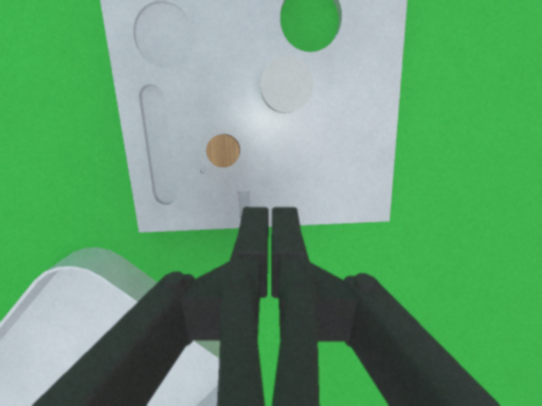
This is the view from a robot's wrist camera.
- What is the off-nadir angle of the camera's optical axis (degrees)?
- 16 deg
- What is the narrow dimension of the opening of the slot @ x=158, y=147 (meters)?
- 0.02 m
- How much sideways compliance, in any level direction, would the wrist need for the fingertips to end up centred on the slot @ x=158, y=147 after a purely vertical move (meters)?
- 0.08 m
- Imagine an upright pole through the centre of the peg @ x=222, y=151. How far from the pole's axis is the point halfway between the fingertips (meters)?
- 0.04 m
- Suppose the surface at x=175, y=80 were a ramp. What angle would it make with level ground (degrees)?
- 0 deg
